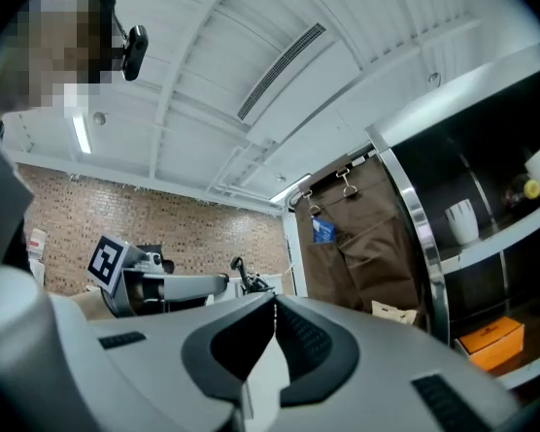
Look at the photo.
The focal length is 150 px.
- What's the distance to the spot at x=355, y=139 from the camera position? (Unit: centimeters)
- 237 centimeters
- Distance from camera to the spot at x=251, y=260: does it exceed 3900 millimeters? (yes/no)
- no
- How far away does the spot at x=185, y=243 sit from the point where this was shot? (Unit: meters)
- 2.48 meters
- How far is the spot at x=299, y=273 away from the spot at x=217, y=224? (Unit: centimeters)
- 219 centimeters
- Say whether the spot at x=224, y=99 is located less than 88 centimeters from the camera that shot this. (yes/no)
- no
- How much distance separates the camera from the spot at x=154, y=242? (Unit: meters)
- 2.16 meters
